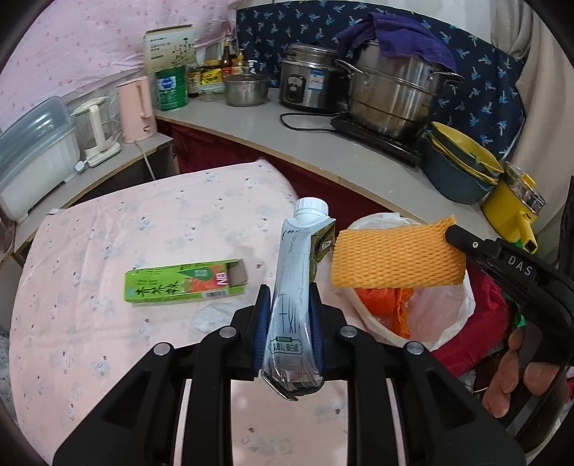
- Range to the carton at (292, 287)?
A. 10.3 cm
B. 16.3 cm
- A. 10.3 cm
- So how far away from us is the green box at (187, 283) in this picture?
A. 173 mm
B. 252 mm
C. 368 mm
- B. 252 mm
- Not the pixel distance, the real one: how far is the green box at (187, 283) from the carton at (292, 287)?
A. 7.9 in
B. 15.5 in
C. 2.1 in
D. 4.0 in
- A. 7.9 in
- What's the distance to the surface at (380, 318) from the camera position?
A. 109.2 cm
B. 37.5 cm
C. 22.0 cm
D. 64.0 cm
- B. 37.5 cm
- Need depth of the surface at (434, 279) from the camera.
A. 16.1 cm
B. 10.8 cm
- A. 16.1 cm
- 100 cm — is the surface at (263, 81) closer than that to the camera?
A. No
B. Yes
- B. Yes
